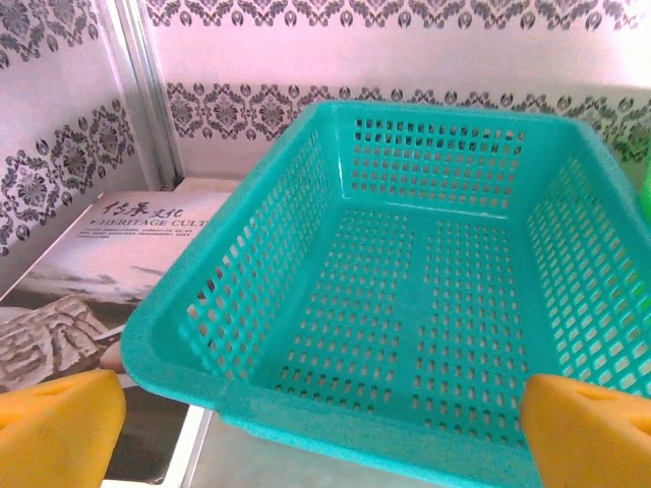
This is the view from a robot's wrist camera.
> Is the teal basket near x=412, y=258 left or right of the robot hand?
That's right.
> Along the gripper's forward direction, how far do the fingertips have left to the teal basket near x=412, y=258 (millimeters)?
About 260 millimeters along the axis.
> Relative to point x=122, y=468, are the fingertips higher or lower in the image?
In the image, the fingertips appear higher than point x=122, y=468.
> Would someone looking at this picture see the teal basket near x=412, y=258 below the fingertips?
No.
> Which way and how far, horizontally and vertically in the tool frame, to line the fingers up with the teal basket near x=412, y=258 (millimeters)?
Move the gripper 84 millimeters to the right and 100 millimeters down.
